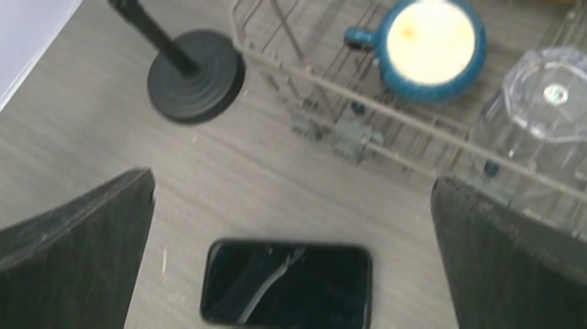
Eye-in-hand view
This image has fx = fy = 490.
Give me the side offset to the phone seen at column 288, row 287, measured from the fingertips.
Something like 0.3 in left.
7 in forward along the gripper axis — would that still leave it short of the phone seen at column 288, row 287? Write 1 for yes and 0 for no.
0
